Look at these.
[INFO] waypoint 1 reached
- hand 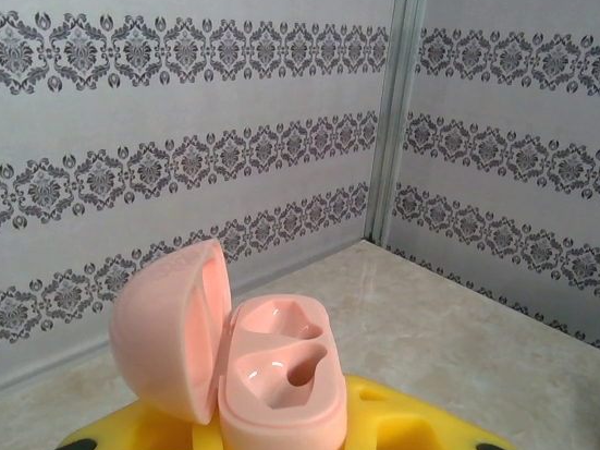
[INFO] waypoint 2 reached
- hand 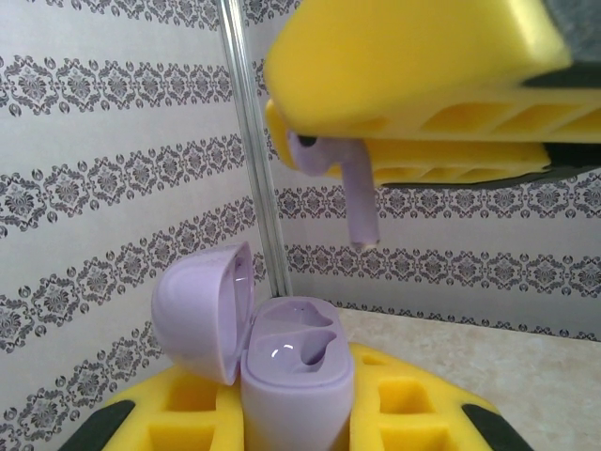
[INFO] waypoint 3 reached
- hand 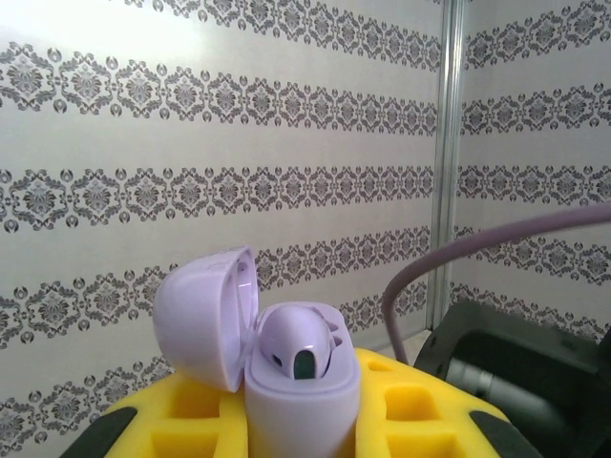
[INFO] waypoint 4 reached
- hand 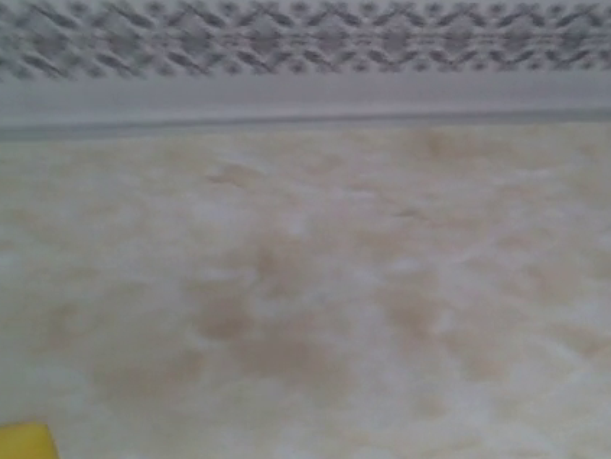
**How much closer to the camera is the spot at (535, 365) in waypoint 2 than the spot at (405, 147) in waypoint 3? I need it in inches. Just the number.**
10.7

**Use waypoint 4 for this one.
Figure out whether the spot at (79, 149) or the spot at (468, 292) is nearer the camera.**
spot at (468, 292)

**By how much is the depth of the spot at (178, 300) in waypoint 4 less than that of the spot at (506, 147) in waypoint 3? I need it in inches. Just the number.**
13.0

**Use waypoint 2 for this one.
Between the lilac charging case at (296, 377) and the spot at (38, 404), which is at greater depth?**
spot at (38, 404)

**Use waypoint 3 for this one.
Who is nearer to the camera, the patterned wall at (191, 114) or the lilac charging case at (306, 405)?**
lilac charging case

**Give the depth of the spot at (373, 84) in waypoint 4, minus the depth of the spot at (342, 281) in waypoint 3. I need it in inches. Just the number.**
-6.9

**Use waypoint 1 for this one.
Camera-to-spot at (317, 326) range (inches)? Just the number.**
3.5

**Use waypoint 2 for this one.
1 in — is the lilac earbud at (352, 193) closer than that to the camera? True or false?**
False

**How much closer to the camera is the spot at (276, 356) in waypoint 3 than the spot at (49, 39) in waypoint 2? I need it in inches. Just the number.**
16.0

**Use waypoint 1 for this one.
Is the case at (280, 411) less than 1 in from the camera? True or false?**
False

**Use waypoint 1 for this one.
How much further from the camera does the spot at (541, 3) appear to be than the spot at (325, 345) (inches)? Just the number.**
20.1

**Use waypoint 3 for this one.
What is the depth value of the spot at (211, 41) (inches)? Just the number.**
20.6

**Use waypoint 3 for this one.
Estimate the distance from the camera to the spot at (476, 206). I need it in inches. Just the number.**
31.7

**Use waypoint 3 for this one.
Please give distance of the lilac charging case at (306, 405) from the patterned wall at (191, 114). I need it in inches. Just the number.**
20.6

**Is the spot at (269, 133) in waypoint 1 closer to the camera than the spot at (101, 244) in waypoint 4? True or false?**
False

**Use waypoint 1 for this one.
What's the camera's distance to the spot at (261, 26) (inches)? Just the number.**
22.0

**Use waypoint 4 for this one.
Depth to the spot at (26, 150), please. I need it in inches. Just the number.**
19.9

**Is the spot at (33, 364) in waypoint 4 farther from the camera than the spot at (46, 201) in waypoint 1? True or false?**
False

